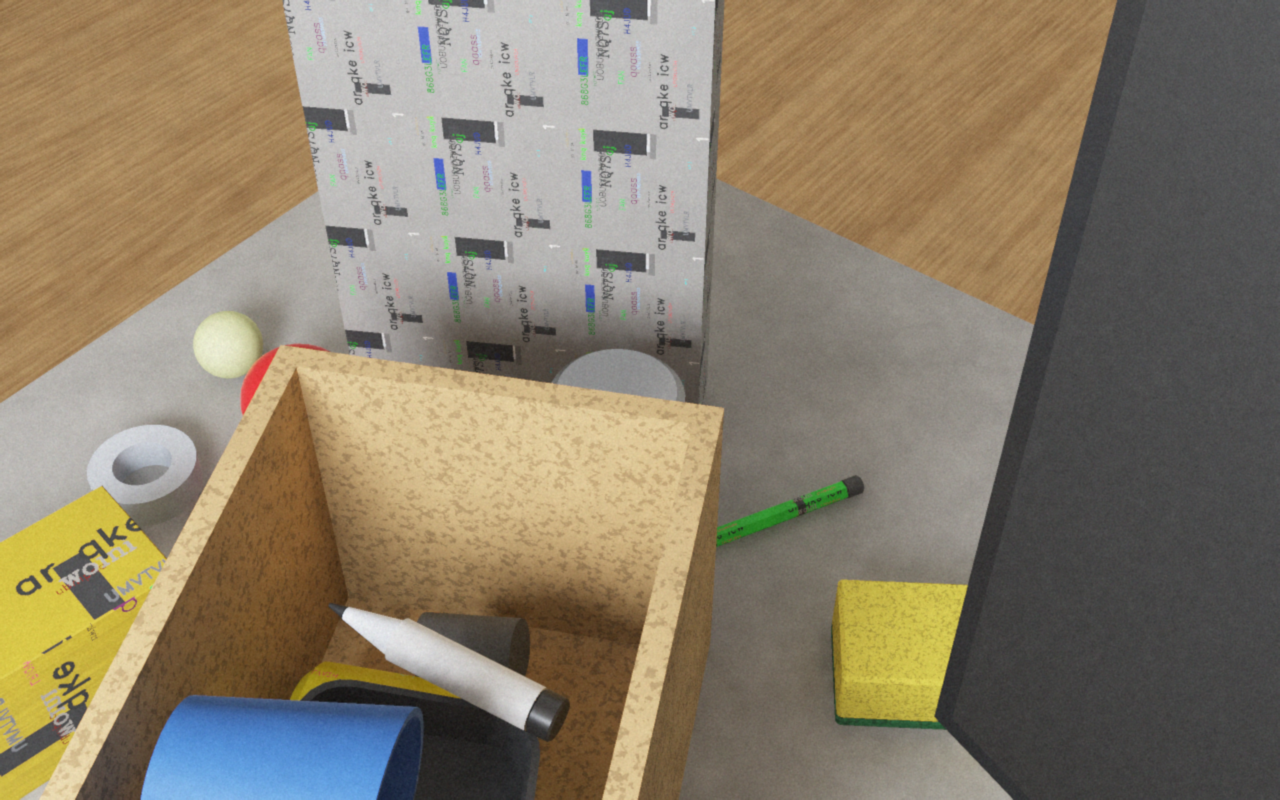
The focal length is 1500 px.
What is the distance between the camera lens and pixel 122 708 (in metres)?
0.539

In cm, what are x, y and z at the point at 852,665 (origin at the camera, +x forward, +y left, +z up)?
(70.7, -10.0, -12.5)

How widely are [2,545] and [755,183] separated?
1.869m

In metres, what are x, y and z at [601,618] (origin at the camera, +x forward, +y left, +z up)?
(0.750, 0.019, -0.109)

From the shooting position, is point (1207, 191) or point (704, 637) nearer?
point (1207, 191)

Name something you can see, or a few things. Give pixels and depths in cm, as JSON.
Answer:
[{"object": "pencil", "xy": [789, 510], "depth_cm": 81.3}, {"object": "marker", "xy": [462, 672], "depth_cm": 59.5}]

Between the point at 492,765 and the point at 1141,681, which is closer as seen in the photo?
the point at 1141,681

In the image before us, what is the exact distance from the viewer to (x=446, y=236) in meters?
0.763

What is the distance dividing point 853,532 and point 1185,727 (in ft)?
1.124

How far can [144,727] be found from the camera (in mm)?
560

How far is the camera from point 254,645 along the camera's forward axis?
0.658m

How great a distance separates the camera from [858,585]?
2.426 ft

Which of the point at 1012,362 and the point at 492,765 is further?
the point at 1012,362

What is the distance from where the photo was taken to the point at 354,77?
70.1 centimetres

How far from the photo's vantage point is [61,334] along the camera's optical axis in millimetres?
2203

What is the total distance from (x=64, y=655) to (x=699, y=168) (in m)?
0.364

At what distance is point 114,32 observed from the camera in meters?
2.773

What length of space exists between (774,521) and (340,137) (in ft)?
0.991
